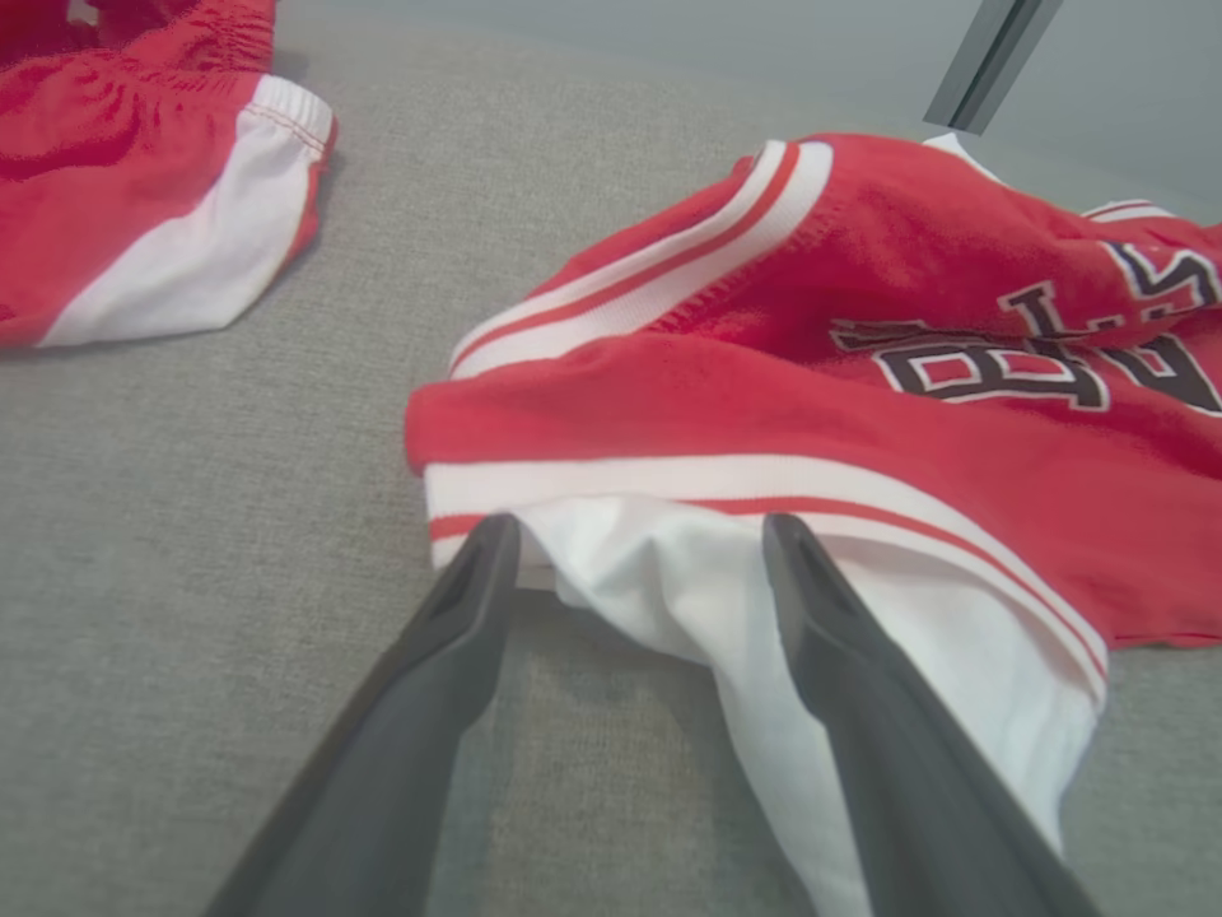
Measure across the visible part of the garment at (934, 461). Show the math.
Physical size: about 14.4 cm
Edge pixels: (773, 144), (1082, 749)
Apparent size = sqrt((1082 - 773)^2 + (749 - 144)^2) = 679 px
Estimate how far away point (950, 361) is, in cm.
17.8
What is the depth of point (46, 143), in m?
0.170
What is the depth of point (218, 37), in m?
0.214
